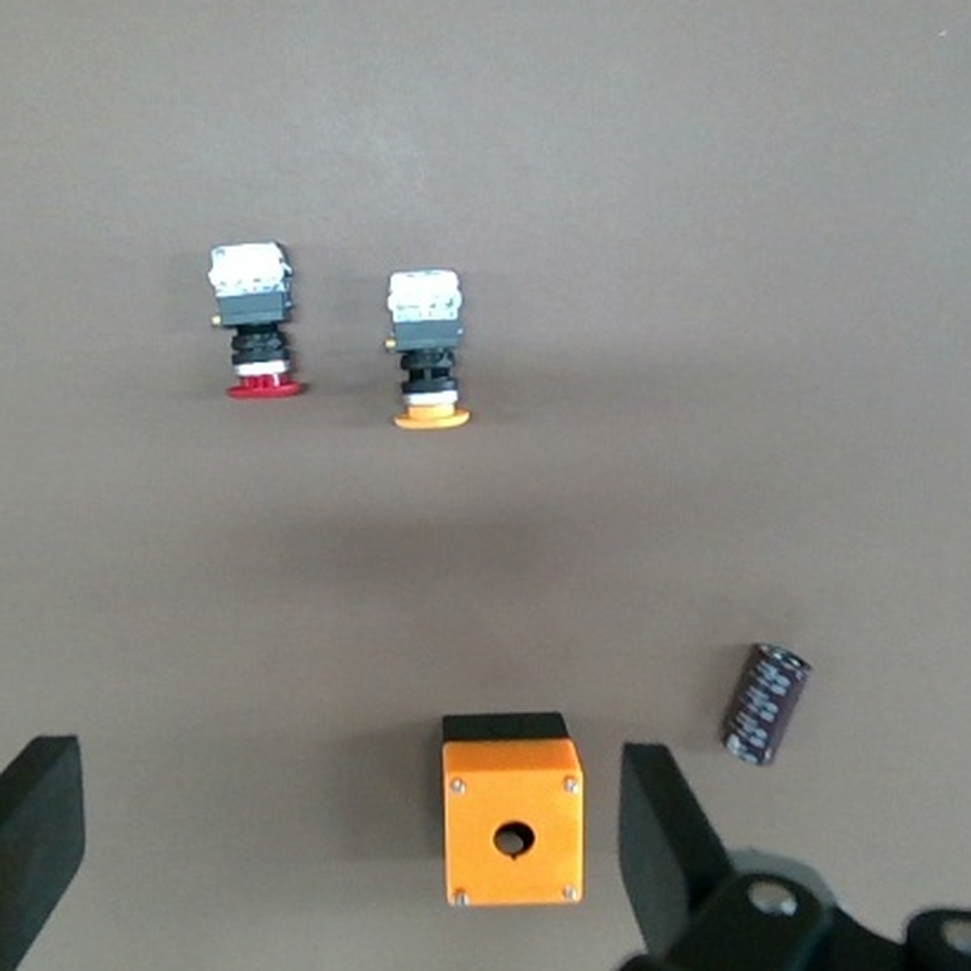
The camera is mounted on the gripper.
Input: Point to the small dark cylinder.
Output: (x=763, y=706)
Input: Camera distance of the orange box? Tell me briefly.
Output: Estimated at 47.8 cm.
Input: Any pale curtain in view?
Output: no
